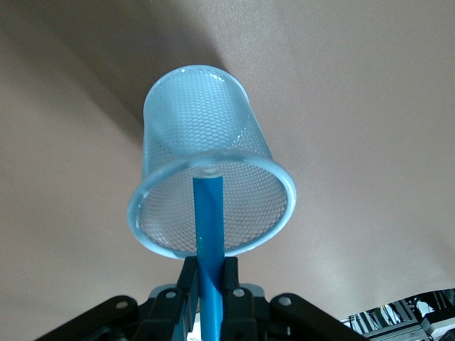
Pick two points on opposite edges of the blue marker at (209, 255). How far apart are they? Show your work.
Real span ≈ 1.4 cm
Edges: (197, 256), (225, 255)
Apparent span = √((225 - 197)² + (256 - 255)²) = 28 px
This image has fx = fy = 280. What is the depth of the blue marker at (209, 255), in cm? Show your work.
Depth = focal length × real span / apparent span = 280 × 1.4 / 28 = 14.0 cm
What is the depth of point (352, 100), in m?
0.224
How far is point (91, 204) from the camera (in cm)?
25.2
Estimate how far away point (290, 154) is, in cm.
25.4
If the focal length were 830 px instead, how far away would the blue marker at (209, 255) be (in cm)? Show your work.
Depth = focal length × real span / apparent span = 830 × 1.4 / 28 = 41.5 cm
